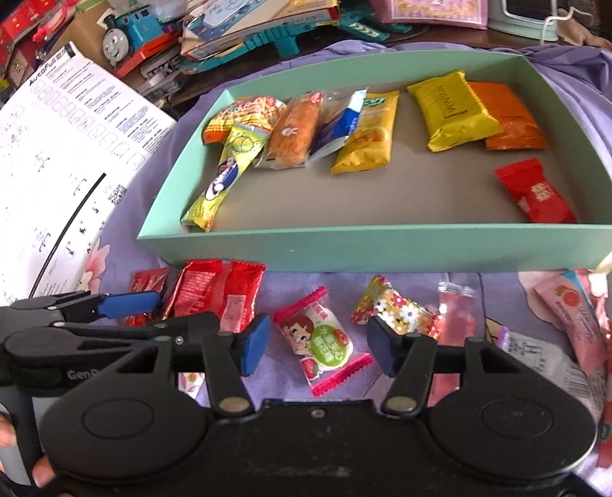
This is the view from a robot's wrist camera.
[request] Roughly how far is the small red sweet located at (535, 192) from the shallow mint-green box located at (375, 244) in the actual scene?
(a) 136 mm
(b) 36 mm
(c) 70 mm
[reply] a
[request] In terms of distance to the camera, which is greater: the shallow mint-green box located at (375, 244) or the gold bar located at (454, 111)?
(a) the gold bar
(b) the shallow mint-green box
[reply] a
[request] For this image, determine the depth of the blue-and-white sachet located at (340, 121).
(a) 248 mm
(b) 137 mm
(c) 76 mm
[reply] a
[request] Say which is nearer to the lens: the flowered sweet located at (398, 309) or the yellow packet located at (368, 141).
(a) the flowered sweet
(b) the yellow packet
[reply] a
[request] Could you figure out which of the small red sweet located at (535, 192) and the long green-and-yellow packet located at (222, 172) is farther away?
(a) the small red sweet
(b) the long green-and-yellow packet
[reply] b
